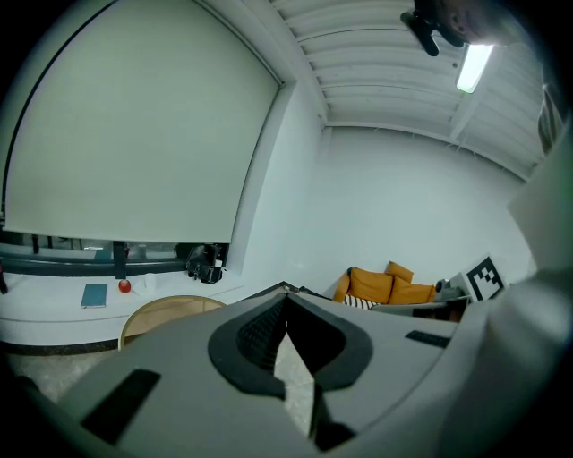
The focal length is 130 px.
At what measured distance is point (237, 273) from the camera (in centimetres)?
120.6

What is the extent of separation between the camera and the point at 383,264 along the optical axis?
4.892 feet

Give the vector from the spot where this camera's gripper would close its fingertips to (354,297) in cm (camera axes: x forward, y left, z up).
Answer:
(121.7, -74.3, -71.4)

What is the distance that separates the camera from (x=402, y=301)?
1154mm

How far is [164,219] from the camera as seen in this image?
693 mm

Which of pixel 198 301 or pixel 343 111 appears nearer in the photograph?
pixel 198 301

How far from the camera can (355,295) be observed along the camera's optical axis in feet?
4.48

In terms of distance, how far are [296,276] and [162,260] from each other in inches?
66.95

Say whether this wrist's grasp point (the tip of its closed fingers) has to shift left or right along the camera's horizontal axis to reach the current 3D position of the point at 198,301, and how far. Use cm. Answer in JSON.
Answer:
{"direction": "left", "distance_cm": 53.4}

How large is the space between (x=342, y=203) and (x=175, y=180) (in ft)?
6.02

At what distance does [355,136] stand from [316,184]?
1006mm

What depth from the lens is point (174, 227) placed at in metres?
0.76

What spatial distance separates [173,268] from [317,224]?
174.4 cm

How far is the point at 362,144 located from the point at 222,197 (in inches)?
79.65

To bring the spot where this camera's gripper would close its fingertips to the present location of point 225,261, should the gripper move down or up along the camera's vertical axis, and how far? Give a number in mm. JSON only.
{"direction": "down", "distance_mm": 279}

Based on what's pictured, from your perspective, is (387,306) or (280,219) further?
(280,219)

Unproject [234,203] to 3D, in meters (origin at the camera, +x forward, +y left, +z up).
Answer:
(1.163, 0.473, 0.230)

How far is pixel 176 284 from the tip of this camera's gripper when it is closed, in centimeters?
109.3

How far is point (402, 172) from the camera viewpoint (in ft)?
4.64

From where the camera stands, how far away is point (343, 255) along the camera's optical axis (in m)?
1.73

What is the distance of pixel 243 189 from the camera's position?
122.9cm

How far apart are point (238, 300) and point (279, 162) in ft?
4.69

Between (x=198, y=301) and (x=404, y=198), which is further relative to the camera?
(x=404, y=198)

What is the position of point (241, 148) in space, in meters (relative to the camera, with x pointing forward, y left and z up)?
(1.052, 0.398, 0.712)

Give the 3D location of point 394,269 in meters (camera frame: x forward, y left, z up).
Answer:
(1.350, -1.302, -0.495)

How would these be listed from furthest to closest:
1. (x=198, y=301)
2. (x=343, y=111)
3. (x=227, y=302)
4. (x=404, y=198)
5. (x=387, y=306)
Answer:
(x=343, y=111)
(x=404, y=198)
(x=227, y=302)
(x=198, y=301)
(x=387, y=306)

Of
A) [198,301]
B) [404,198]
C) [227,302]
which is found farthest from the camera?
[404,198]
